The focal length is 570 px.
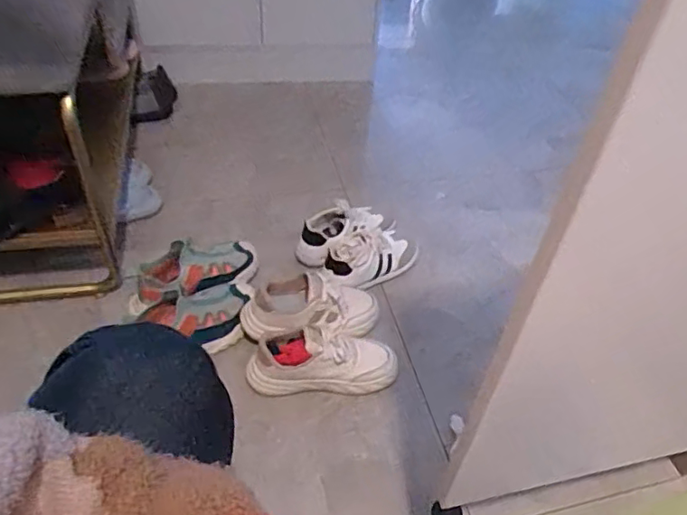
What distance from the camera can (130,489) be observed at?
1.091 ft

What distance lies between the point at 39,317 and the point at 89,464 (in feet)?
2.790

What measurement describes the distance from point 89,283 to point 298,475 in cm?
54.4

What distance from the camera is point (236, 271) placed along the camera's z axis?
1.083m

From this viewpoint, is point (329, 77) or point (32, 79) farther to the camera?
point (329, 77)

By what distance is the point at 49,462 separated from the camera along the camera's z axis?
0.331m

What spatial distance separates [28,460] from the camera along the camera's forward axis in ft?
1.000

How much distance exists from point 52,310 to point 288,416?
503 mm

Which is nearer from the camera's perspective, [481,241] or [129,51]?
[481,241]

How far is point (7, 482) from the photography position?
0.939 feet

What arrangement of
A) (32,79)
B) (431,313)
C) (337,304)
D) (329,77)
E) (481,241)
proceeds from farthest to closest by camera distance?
(329,77)
(481,241)
(431,313)
(337,304)
(32,79)

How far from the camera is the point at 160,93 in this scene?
1.560m

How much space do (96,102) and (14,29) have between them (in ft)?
1.254

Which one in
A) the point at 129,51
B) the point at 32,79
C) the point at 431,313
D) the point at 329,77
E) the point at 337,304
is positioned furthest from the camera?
the point at 329,77

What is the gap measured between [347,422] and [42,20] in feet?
2.835

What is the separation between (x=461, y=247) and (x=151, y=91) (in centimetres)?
96.4

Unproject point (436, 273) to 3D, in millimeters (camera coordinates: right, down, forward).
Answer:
(191, 32, 1156)

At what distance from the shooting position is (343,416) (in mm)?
920

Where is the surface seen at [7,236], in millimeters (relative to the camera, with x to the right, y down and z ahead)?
(-586, -37, 1023)

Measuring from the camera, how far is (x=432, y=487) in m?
0.833

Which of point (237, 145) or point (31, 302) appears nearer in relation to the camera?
point (31, 302)

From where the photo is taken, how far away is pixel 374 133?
5.462ft

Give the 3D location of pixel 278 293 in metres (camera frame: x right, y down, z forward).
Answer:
(-0.114, 0.064, 1.018)
